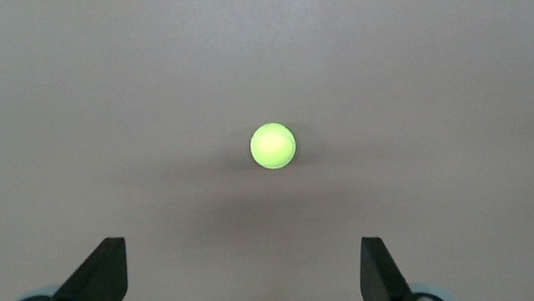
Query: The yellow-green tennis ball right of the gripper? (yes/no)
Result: yes
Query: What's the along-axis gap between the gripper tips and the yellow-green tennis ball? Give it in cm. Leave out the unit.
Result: 38.5
